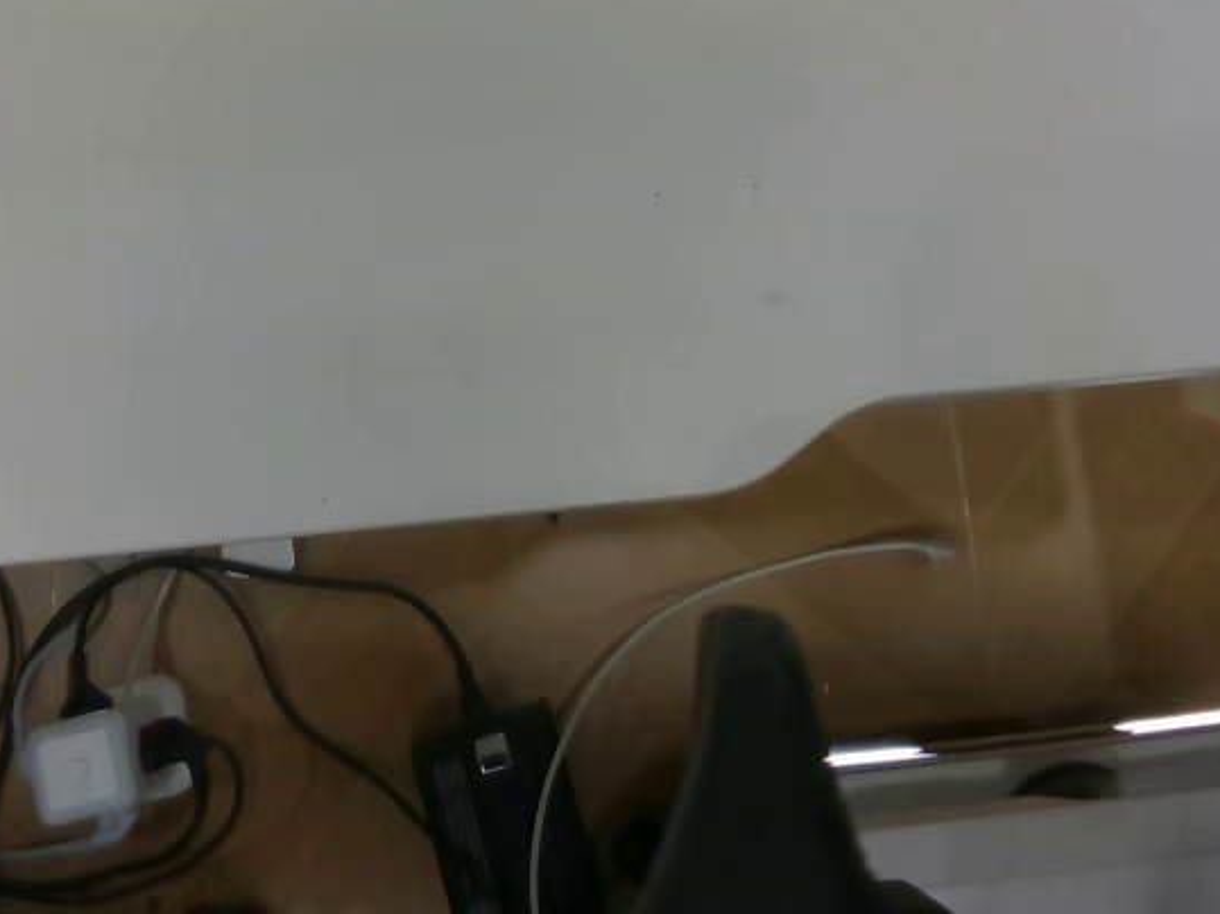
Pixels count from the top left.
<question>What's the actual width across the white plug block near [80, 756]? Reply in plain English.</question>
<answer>I'd put it at 0.09 m.</answer>
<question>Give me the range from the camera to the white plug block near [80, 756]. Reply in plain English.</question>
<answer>Its depth is about 1.27 m.</answer>
